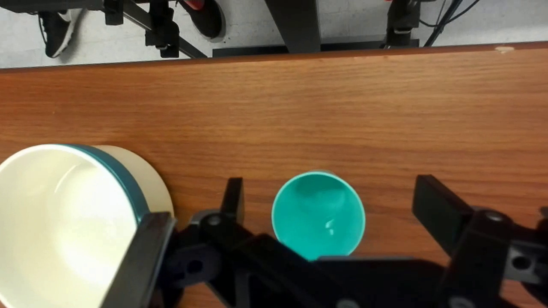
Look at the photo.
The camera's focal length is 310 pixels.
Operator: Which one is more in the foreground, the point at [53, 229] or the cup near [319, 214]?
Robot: The cup near [319, 214].
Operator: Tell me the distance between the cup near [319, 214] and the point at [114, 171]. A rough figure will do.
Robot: 138 millimetres.
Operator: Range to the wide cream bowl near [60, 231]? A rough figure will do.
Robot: 266 millimetres.
